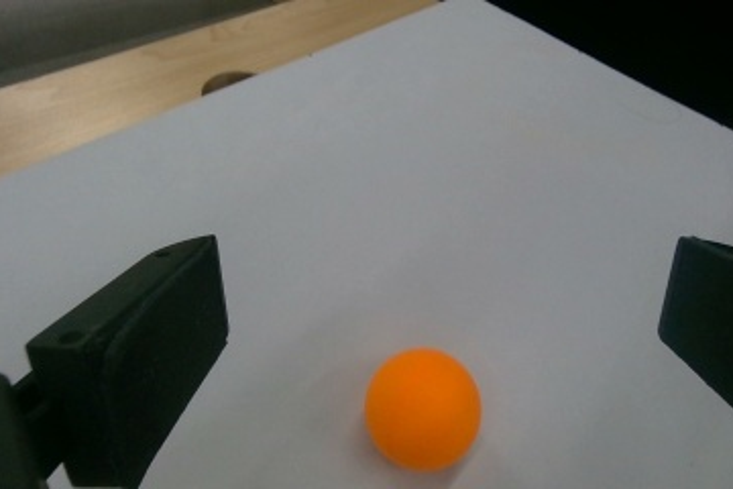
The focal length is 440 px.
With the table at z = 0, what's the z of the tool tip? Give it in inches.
~3.4 in
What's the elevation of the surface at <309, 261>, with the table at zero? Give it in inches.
~0.0 in
